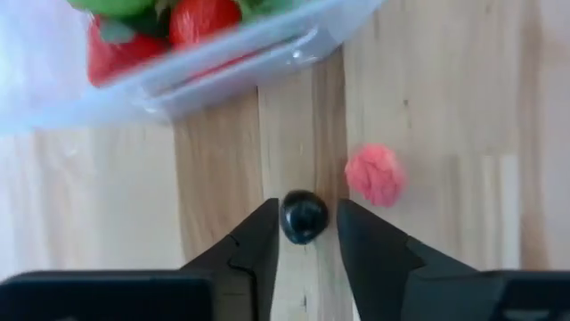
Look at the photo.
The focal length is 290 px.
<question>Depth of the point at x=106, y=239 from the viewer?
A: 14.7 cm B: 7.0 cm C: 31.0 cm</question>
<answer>A</answer>
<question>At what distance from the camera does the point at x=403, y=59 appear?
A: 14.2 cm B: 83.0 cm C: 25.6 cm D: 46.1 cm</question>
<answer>A</answer>
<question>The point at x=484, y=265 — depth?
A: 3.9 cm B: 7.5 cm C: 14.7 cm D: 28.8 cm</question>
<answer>C</answer>
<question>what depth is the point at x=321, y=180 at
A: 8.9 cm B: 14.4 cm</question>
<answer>B</answer>
